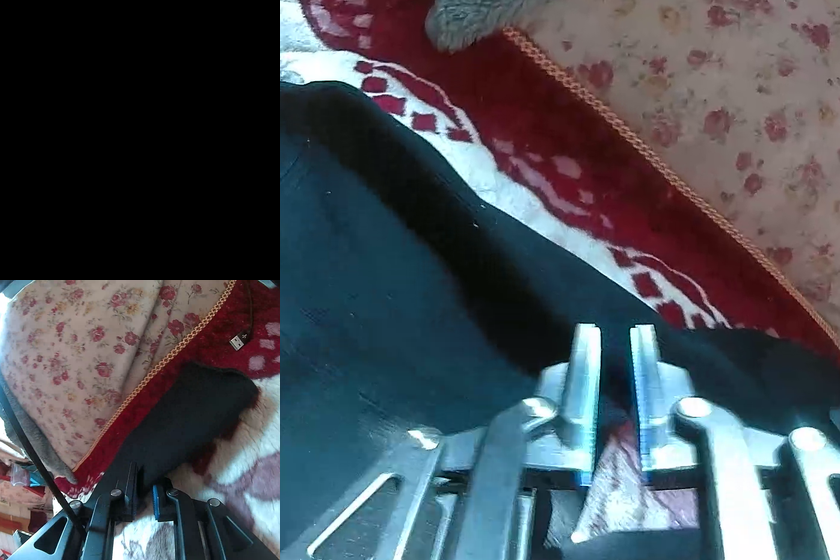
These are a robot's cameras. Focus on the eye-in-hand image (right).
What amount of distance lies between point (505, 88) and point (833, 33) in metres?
0.311

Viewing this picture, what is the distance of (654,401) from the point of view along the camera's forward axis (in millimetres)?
82

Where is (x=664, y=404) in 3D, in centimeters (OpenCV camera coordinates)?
(2.4, 3.0, 8.1)

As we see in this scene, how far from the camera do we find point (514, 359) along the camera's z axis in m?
0.172

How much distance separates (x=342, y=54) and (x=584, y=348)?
301mm

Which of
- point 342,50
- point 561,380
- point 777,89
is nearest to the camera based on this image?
point 561,380

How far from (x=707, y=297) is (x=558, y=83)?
224 millimetres

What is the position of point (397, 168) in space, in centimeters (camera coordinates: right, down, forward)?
(-8.8, -5.6, 17.6)

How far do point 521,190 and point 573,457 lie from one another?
0.201m

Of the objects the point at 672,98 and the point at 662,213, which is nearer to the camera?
the point at 672,98

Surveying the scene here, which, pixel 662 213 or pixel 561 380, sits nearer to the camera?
pixel 561 380

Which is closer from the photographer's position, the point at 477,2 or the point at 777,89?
the point at 477,2

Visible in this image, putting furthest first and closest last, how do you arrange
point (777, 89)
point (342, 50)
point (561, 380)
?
point (777, 89)
point (342, 50)
point (561, 380)

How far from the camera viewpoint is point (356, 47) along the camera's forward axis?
0.761ft

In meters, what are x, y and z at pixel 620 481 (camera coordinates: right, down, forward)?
(0.030, 0.114, 0.184)

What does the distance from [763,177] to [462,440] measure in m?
0.331

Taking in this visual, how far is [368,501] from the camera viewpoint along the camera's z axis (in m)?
0.058

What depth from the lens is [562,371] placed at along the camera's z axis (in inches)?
3.83

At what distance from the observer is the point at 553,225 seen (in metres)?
0.247

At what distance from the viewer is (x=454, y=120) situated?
0.252 metres

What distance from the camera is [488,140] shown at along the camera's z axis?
26.2 cm

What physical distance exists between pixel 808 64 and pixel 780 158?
9.9 cm

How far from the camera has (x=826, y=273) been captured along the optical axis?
13.09 inches
